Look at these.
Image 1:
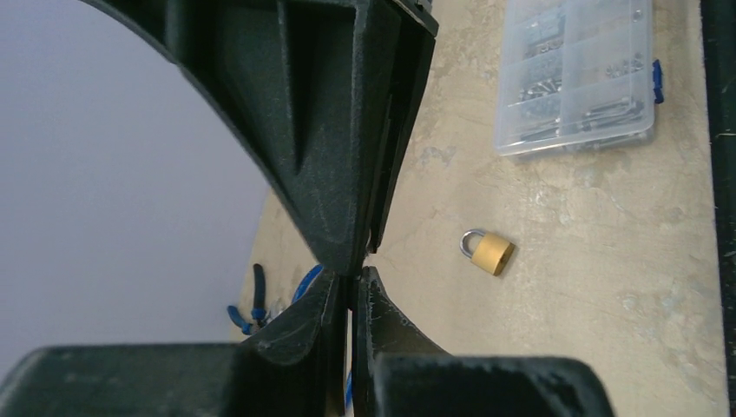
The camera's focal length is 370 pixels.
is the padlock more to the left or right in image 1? right
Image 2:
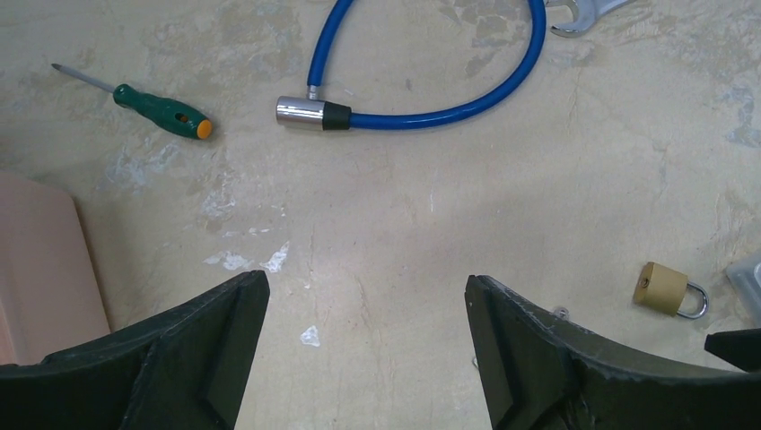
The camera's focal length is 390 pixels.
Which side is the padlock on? right
